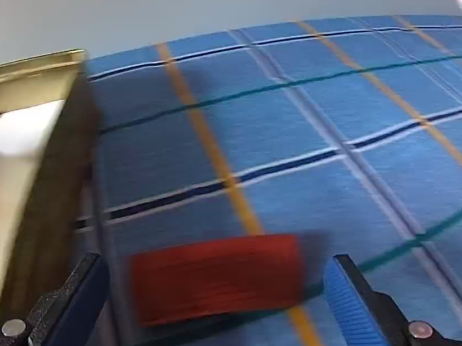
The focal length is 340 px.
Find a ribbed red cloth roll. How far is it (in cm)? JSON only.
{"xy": [249, 272], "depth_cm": 13.8}
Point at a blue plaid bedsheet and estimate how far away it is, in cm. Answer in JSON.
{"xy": [373, 139], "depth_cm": 20.7}
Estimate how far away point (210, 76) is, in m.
0.264
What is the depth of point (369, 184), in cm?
18.0
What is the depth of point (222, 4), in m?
0.322
